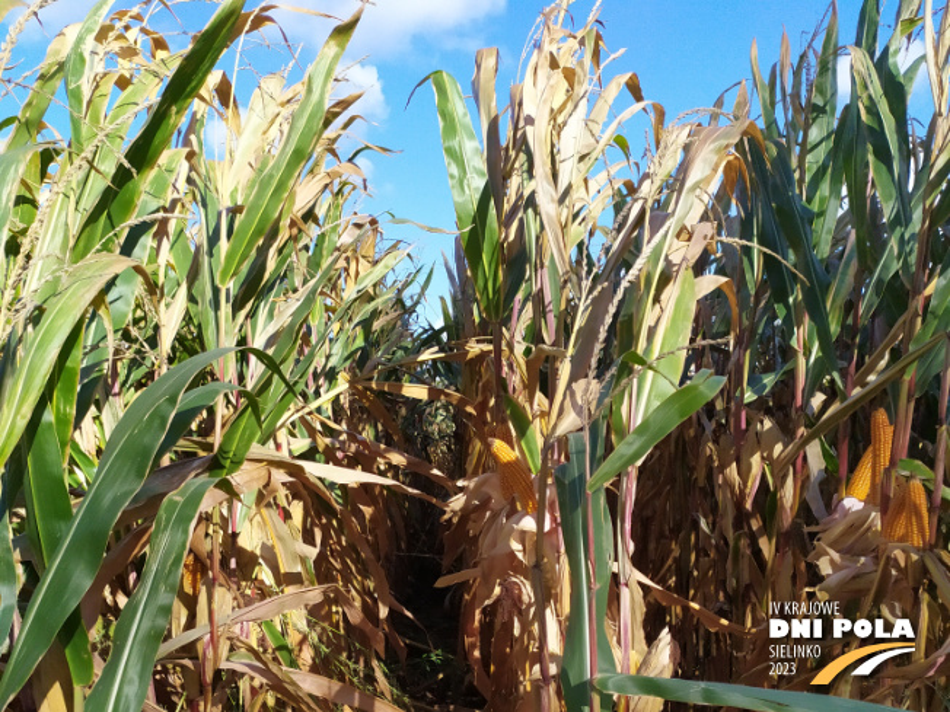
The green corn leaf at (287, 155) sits 172 cm from the camera.
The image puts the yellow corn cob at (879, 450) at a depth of 188 cm.
